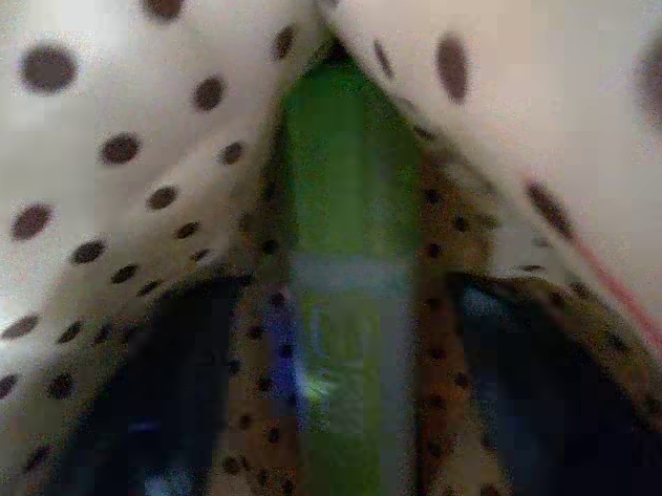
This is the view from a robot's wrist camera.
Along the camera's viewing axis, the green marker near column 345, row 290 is 8.7 cm out.
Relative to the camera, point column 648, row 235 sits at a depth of 4.6 cm.
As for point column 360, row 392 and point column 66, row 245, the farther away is point column 360, row 392.
